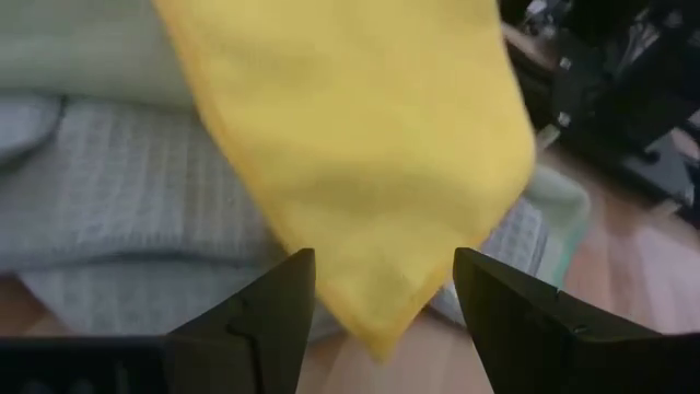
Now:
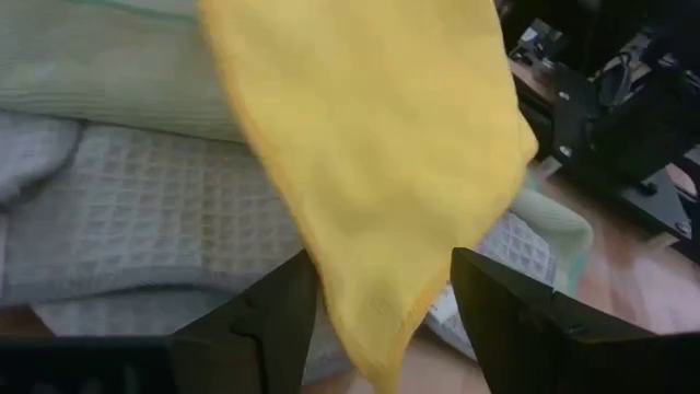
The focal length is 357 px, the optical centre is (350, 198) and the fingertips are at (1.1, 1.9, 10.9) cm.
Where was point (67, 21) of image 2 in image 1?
out of view
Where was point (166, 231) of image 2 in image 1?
[148, 202]
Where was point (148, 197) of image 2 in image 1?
[130, 170]
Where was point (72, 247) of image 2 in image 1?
[54, 218]
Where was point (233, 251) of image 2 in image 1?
[215, 219]
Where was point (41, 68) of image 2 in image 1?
[14, 44]
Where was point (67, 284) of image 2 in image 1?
[50, 251]
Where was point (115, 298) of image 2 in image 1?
[98, 265]
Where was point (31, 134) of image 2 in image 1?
[10, 110]
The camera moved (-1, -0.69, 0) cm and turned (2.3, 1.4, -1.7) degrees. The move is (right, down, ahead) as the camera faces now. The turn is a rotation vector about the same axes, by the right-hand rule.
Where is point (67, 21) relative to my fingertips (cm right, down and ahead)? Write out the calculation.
Same point in image 1: out of view, so can't triangulate
Depth by eye ≈ 14.0 cm
Right of the camera ≈ -11.3 cm
Down from the camera ≈ -7.0 cm
From the fingertips = (right, down, depth) − fingertips = (-11.3, -7.0, 14.0) − (1.1, 1.9, 10.9) = (-12.4, -8.9, 3.1) cm
If I closed now, would that point be between the fingertips? no
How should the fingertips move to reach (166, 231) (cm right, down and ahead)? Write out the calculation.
Same point in image 1: (148, 202)
Lens distortion: small
Corrected for the turn = (148, 202) rotated by (-2.3, -1.4, 1.7) degrees = (136, 210)
Disparity in x = 136 − 166 = -30 px
Pixels from centre = 136 − 350 = -214 px
Depth = (focal length × move right − pixels from centre × move ahead) / disparity = (357 × (-1) − (-214) × 0) / (-30) = (-357 − 0) / (-30) = -357 / (-30) = 11.9 cm
Right of the camera = (x − centre x) × depth / focal length = (166 − 350) × 11.9 / 357 = -6.1 cm
Down from the camera = (y − centre y) × depth / focal length = (231 − 198) × 11.9 / 357 = 1.1 cm
From the fingertips = (right, down, depth) − fingertips = (-6.1, 1.1, 11.9) − (1.1, 1.9, 10.9) = (-7.2, -0.8, 1.0) cm
If I closed now, would that point be between the fingertips? no
